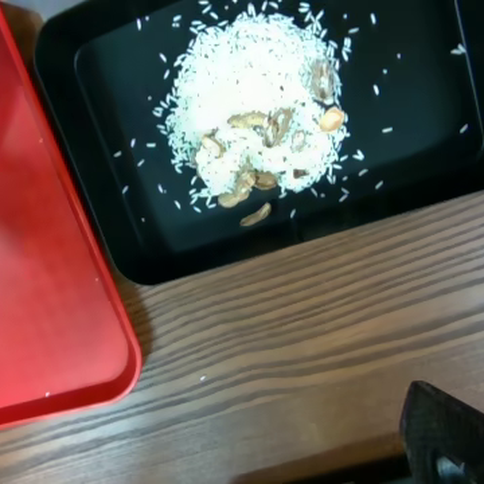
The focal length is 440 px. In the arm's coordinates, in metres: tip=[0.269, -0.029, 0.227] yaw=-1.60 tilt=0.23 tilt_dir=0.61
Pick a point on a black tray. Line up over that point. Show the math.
Black tray: pixel (448, 92)
Spot straight below the gripper: (239, 212)
Error right in the image ≈ 0.133 m
Error up in the image ≈ 0.084 m
Image right, in the arm's axes = (cos(yaw), sin(yaw)) = (cos(-1.60), sin(-1.60)) = (-0.029, -1.000)
Image up, in the arm's axes = (-sin(yaw), cos(yaw)) = (1.000, -0.029)
Move = error right × image right + error up × image up = 0.133 × (-0.029, -1.000) + 0.084 × (1.000, -0.029) = (0.080, -0.135) m
Target = tip + move = (0.269, -0.029) + (0.080, -0.135) = (0.349, -0.164) m
Distance to move = √(0.080² + (-0.135)²) = 0.157 m
Lined up to begin with (within 0.02 m)? 0.157 ≥ 0.02, so no
